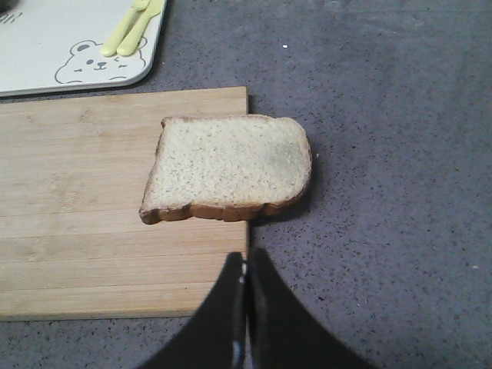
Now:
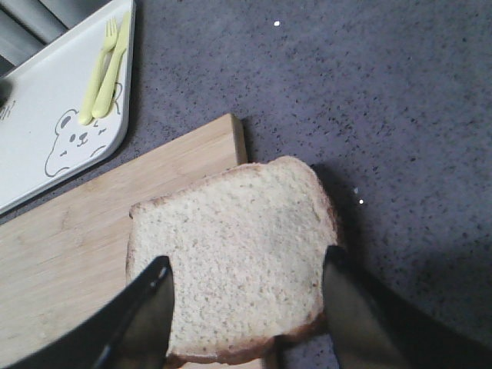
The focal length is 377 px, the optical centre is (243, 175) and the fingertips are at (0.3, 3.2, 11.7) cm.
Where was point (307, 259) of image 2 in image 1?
[291, 171]
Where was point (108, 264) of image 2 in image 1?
[127, 152]
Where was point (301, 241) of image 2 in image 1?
[289, 162]
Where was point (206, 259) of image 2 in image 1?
[223, 159]
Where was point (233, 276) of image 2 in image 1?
[241, 171]
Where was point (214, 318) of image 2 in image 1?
[225, 190]
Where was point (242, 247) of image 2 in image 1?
[249, 158]
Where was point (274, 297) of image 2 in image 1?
[267, 185]
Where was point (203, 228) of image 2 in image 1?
[222, 142]
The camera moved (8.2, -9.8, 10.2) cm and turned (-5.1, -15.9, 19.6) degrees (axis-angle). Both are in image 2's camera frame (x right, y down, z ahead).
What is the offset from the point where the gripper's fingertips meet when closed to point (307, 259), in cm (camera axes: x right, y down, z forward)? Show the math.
In image 1: (291, 171)
Lens distortion: small
With the camera's turn undone = (291, 171) rotated by (5.1, 15.9, -19.6) degrees = (392, 100)
Parallax in y = 100 - 259 = -159 px
Pixels from centre = 100 - 175 = -75 px
Depth = (focal length * move down - pixels from centre * move ahead) / parallax = (377 * (-9.8) - (-75) * 10.2) / (-159) = (-3694.6 - (-765)) / (-159) = -2929.6 / (-159) = 18.4 cm
Right of the camera = (x - centre x) * depth / focal length = (307 - 243) * 18.4 / 377 = 3.1 cm
Down from the camera = (y - centre y) * depth / focal length = (259 - 175) * 18.4 / 377 = 4.1 cm
Offset = (right, down, depth) - fingertips = (3.1, 4.1, 18.4) - (0.3, 3.2, 11.7) = (2.8, 0.9, 6.7) cm
Between the fingers? no
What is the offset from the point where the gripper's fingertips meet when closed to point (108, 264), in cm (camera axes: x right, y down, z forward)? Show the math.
In image 1: (127, 152)
Lens distortion: small
With the camera's turn undone = (127, 152) rotated by (5.1, 15.9, -19.6) degrees = (226, 142)
Parallax in y = 142 - 264 = -122 px
Pixels from centre = 142 - 175 = -33 px
Depth = (focal length * move down - pixels from centre * move ahead) / parallax = (377 * (-9.8) - (-33) * 10.2) / (-122) = (-3694.6 - (-336.6)) / (-122) = -3358 / (-122) = 27.5 cm
Right of the camera = (x - centre x) * depth / focal length = (108 - 243) * 27.5 / 377 = -9.8 cm
Down from the camera = (y - centre y) * depth / focal length = (264 - 175) * 27.5 / 377 = 6.5 cm
Offset = (right, down, depth) - fingertips = (-9.8, 6.5, 27.5) - (0.3, 3.2, 11.7) = (-10.1, 3.3, 15.8) cm
Between the fingers? no
